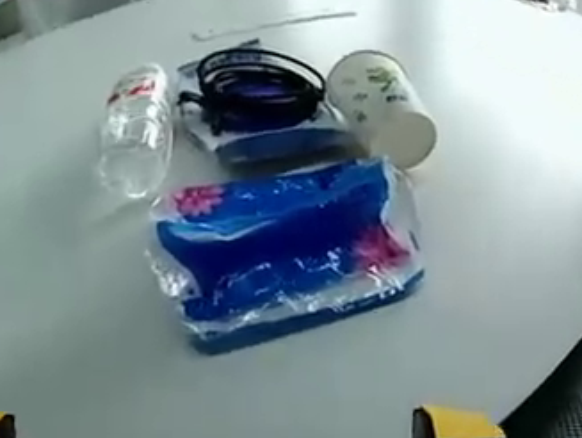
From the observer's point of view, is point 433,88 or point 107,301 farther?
point 433,88

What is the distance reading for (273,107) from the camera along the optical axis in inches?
11.57

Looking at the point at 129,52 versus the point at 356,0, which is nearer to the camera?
the point at 129,52

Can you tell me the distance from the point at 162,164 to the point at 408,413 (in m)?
0.22

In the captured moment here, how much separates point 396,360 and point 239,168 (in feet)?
0.57

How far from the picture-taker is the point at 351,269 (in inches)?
7.72

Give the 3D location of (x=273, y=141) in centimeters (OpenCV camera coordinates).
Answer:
(-1.1, -5.4, 25.7)

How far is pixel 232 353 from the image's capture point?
0.559 ft

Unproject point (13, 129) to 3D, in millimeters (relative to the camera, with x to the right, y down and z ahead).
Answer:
(-335, -122, 362)

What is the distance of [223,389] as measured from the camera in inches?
6.17

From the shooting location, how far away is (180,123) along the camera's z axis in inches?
12.81

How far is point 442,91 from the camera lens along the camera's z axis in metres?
0.37

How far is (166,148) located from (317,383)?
199mm

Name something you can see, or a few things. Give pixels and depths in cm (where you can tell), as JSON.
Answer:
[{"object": "blue tissue pack", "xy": [291, 250], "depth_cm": 19.4}, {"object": "round white table", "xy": [43, 364], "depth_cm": 15.9}, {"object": "black coiled cable", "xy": [257, 89]}, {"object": "clear plastic bottle", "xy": [136, 132]}, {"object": "flat blue packet", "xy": [271, 148], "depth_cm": 25.9}, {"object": "long white strip", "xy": [273, 22], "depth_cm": 56.4}]

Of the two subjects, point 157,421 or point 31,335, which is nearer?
point 157,421

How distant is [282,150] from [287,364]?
15.1cm

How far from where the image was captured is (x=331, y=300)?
186 millimetres

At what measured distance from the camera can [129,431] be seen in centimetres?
13.8
